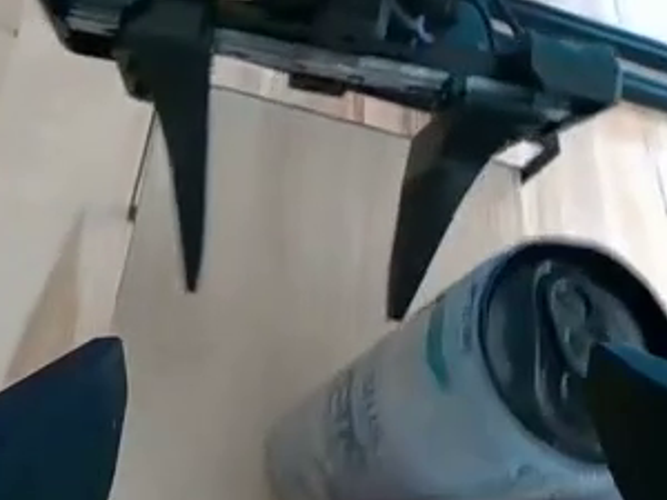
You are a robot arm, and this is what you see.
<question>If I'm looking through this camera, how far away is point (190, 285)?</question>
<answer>224 millimeters</answer>
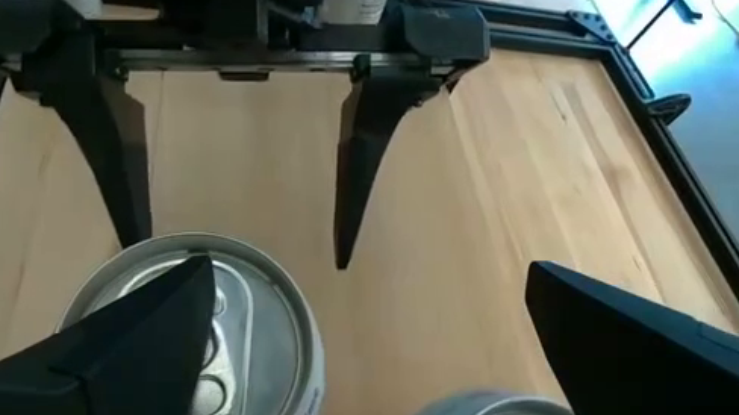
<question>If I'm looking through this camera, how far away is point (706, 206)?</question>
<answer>585 millimeters</answer>
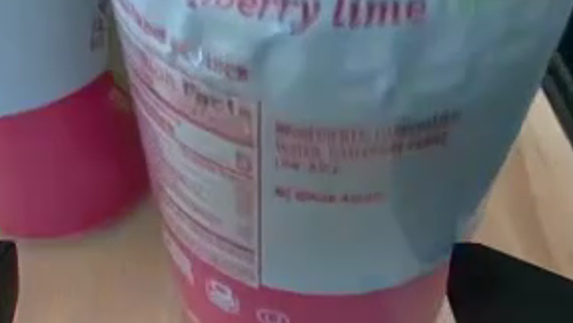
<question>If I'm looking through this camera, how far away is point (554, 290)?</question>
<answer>91 millimeters</answer>
